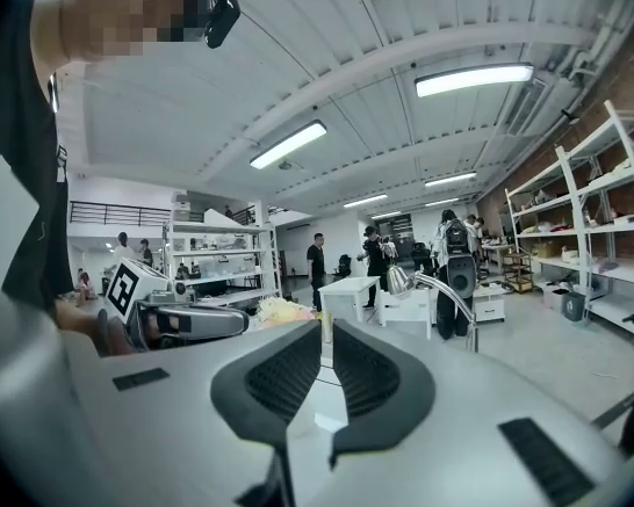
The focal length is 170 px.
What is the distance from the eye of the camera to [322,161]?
3059 mm

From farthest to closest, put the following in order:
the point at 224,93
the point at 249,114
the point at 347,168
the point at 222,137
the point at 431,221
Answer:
the point at 431,221
the point at 347,168
the point at 222,137
the point at 249,114
the point at 224,93

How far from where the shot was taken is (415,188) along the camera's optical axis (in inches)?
175.15

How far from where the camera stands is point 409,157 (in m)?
2.665

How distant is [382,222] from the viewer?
5.608 m

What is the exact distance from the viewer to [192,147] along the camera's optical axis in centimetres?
203.5

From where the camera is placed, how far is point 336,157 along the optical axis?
2.927m

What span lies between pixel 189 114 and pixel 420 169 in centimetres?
457.0

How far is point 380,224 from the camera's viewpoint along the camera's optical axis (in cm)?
564.9

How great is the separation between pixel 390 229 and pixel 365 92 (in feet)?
15.015

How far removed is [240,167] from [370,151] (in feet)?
7.943

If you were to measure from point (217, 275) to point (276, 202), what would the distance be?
264.4 cm

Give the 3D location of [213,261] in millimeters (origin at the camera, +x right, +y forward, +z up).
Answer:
(-1772, 2784, -162)

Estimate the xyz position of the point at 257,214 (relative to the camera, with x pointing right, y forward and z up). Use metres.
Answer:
(-1.464, 4.089, 0.942)

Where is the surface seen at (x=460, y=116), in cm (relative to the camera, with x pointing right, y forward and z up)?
(210.4, 163.1, 198.9)

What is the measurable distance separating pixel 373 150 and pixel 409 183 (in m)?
2.341

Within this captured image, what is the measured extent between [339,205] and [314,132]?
136.86 inches

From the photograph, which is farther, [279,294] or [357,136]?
[279,294]

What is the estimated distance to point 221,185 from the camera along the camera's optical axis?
11.075ft

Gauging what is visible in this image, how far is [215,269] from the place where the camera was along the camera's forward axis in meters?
2.790

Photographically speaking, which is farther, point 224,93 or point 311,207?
point 311,207

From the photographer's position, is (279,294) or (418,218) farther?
(418,218)

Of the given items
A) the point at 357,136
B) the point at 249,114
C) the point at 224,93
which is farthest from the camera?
the point at 357,136
